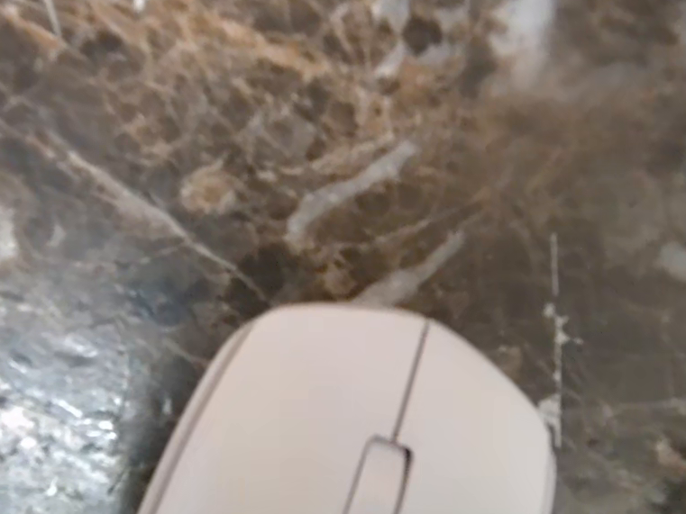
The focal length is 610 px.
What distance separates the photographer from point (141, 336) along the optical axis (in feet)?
0.324

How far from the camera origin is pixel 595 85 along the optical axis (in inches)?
3.75

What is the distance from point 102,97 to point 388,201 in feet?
0.153

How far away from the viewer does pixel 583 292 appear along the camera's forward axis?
0.102m

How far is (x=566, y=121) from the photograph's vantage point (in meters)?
0.096

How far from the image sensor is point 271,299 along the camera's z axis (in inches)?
3.89

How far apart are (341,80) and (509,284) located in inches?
1.60

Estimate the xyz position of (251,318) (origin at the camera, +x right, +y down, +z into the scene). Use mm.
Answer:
(-16, 9, 99)

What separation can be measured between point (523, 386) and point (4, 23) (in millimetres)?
98

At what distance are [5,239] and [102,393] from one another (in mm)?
28

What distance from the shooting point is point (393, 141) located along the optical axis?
0.095m

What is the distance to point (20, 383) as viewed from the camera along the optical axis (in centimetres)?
9.9

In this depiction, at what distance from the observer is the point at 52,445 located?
3.99 inches

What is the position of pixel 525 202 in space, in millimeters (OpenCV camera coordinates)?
(28, -8, 98)

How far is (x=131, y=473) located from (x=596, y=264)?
0.278 feet

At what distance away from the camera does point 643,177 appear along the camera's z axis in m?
0.099

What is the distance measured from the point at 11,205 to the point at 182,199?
27 millimetres

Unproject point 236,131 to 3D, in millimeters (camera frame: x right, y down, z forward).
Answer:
(-17, -18, 93)
